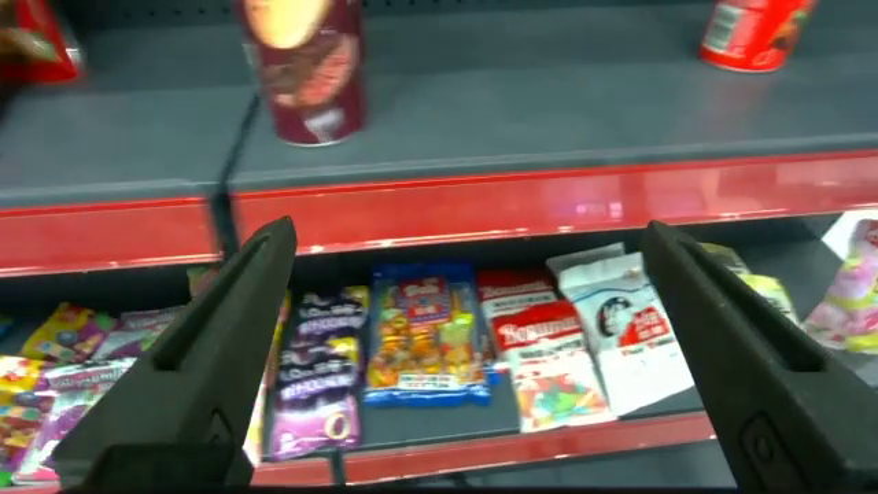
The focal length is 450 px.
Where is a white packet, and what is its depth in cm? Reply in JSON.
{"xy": [605, 286], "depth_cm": 68.0}
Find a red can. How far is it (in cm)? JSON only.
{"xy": [755, 28], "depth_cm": 35.3}
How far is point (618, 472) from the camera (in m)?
0.935
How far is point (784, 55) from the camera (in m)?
0.367
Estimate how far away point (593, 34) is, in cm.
43.8
